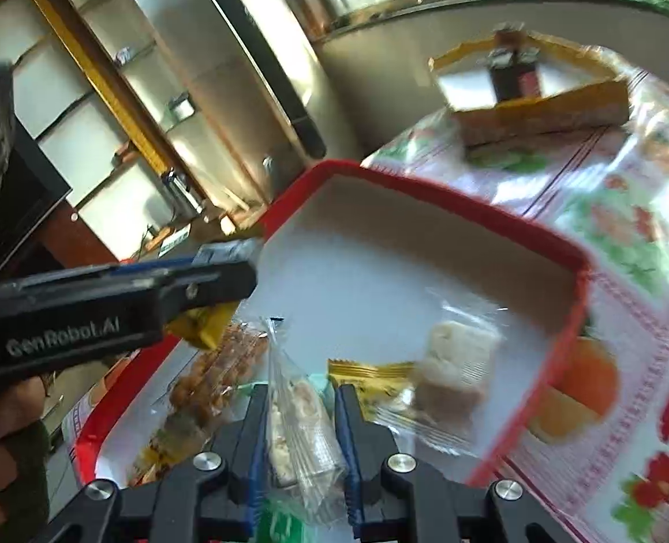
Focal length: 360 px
<question>Can you tell how far the point at x=153, y=468 is from the camera?</question>
<answer>6.3 inches</answer>
<question>Please compare the point at x=181, y=319 and the point at x=205, y=466 and say which is nearer to the camera.</question>
<answer>The point at x=205, y=466</answer>
<question>depth from camera for the point at x=31, y=97</question>
<answer>46.5 inches</answer>
<question>Compute the norm of the vector from the point at x=181, y=319 to the point at x=153, y=468.</question>
<answer>3.9 inches</answer>
<question>Looking from the camera, how much further away is the point at x=411, y=91 than the point at x=335, y=184?</question>
<answer>50.1 inches</answer>
<question>In this picture, how far from the camera is the point at x=139, y=460?</question>
<answer>6.6 inches</answer>
